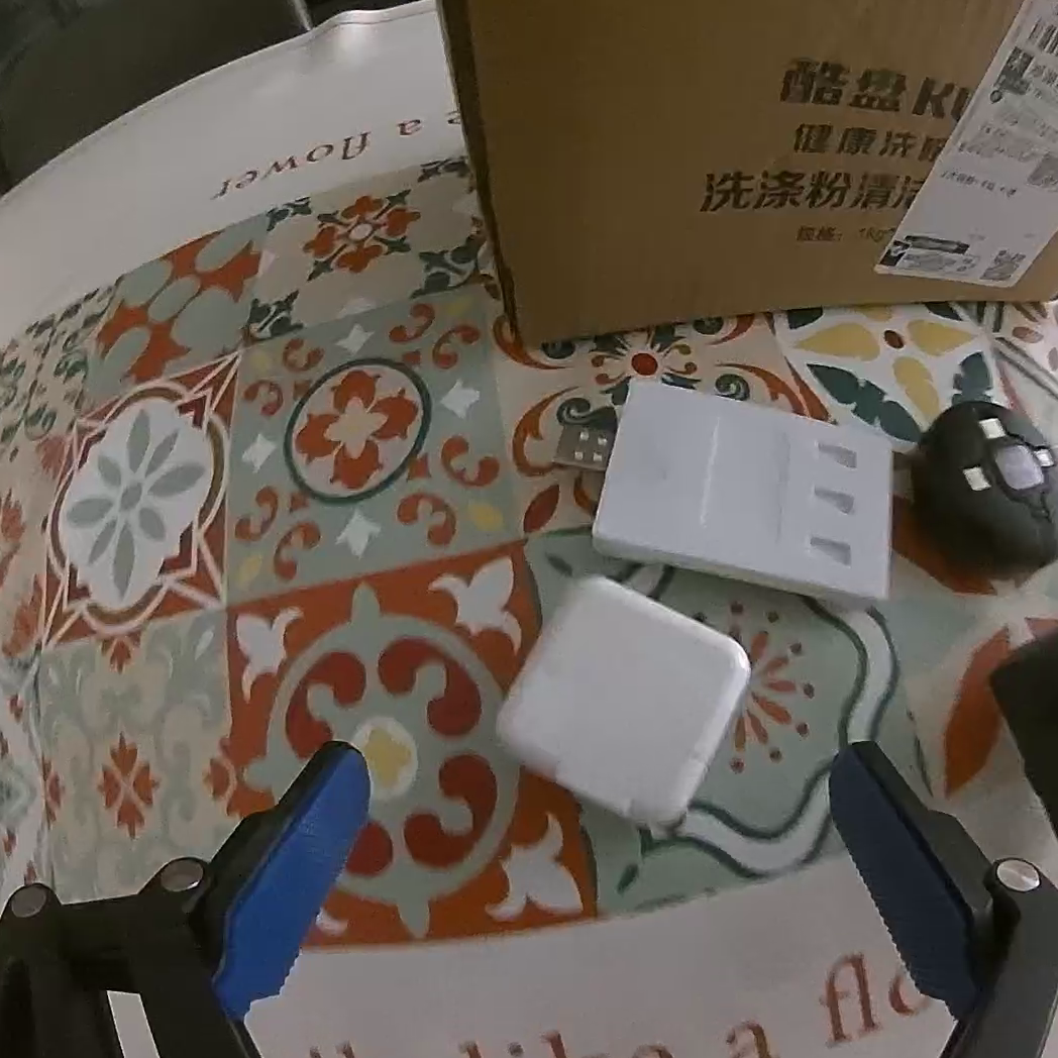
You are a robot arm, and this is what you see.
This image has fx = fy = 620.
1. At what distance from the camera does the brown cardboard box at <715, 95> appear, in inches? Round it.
Depth: 4 inches.
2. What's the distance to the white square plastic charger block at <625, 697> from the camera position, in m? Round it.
Close to 0.13 metres.
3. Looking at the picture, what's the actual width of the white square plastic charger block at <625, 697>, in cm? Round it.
Roughly 4 centimetres.
